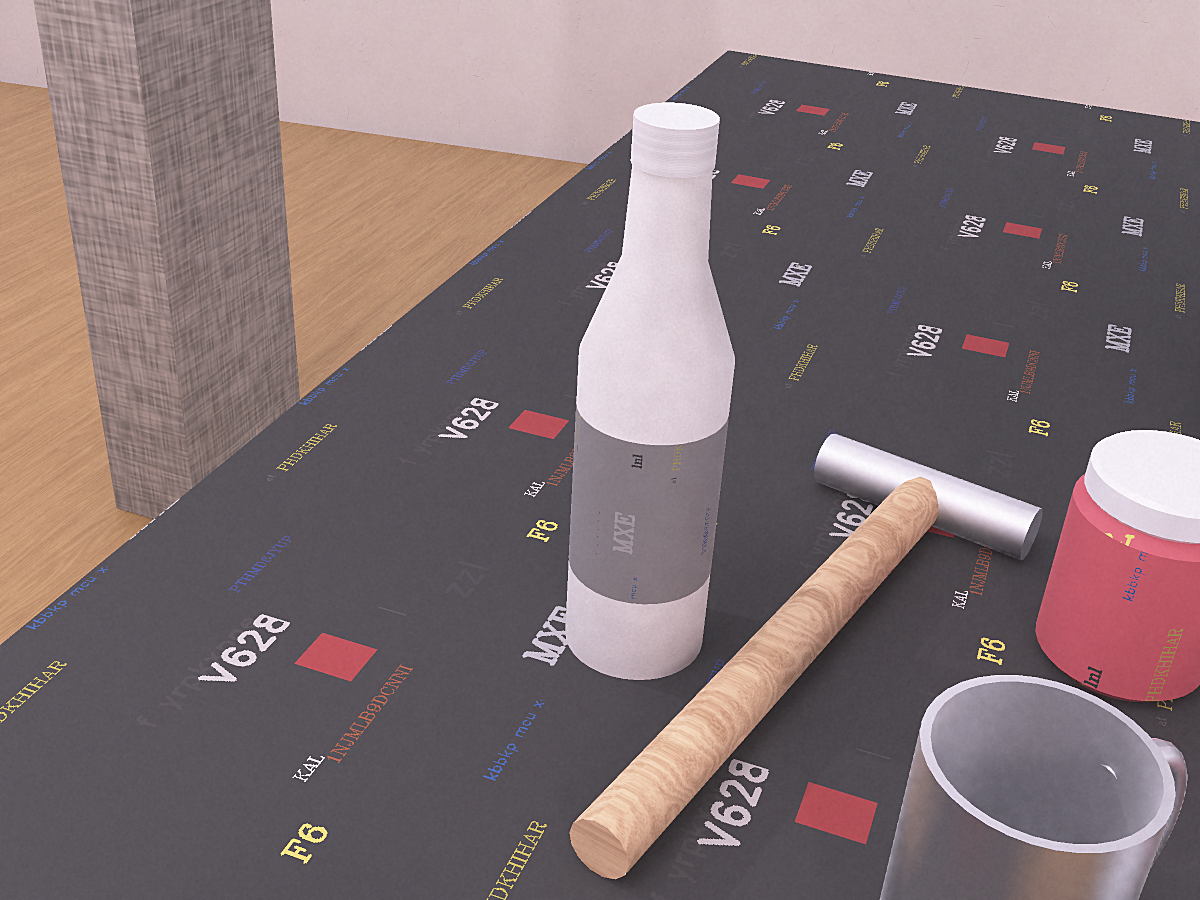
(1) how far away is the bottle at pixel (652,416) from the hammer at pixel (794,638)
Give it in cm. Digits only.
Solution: 12.3
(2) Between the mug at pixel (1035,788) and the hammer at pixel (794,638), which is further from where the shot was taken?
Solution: hammer
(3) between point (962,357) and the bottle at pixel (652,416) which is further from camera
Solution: point (962,357)
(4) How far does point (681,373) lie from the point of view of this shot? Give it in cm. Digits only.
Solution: 49.2
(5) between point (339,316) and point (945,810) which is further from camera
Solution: point (339,316)
